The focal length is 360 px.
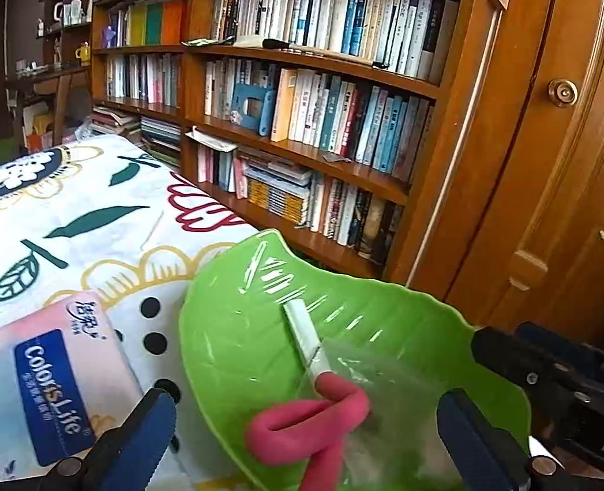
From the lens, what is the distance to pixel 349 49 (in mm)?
778

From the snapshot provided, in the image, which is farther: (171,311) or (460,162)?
(460,162)

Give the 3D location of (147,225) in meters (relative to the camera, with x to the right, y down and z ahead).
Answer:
(-0.149, -0.022, 0.323)

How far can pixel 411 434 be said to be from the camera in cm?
18.3

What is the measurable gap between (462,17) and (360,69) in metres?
0.261

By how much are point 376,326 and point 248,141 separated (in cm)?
83.2

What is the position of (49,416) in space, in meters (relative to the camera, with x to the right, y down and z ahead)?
(-0.113, 0.071, 0.114)

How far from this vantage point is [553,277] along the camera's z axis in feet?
2.627

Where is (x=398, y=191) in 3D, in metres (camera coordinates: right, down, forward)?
(0.219, -0.127, 0.786)

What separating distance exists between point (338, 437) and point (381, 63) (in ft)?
2.660

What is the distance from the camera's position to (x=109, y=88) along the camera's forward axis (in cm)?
142.0

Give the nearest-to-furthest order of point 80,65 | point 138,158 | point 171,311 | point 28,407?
1. point 28,407
2. point 171,311
3. point 138,158
4. point 80,65

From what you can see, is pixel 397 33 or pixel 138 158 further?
pixel 397 33

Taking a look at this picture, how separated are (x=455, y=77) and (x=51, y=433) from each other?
2.449ft

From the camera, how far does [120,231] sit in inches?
12.18

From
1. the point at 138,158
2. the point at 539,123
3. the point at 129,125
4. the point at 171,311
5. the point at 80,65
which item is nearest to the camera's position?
the point at 171,311

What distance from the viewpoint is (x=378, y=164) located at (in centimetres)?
86.8

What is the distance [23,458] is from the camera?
0.311 ft

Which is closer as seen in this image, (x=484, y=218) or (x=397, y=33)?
(x=397, y=33)

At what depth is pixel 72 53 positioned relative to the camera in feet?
5.324

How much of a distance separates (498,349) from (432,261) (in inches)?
37.11

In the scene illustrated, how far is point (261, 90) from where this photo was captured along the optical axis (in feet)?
3.141

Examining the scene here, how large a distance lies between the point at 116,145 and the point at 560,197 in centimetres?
95.9
